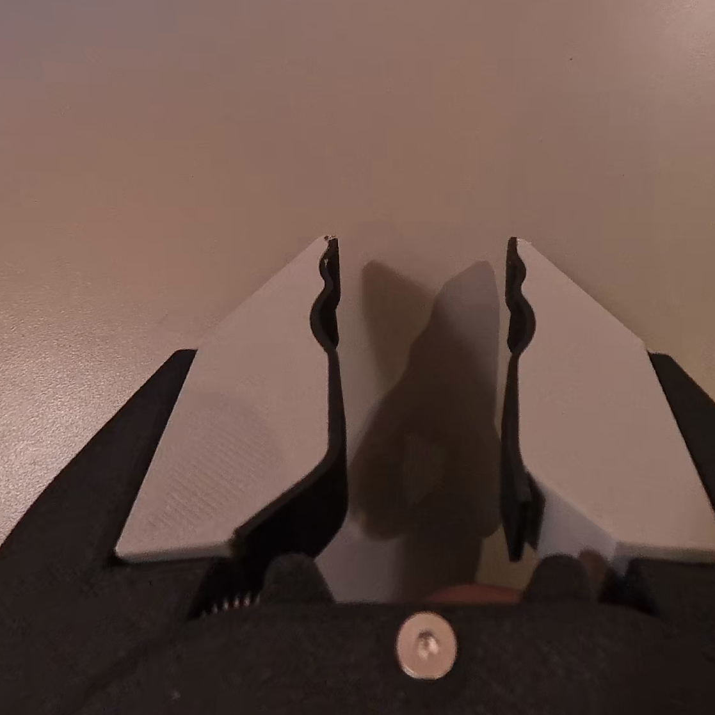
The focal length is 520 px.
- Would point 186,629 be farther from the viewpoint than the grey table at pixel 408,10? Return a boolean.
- false
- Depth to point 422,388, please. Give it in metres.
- about 0.156 metres
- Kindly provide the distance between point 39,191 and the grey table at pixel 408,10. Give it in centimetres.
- about 14.8 centimetres
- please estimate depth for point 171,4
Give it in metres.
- about 0.197 metres
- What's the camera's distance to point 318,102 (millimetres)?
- about 181 millimetres
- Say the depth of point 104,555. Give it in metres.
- about 0.069 metres
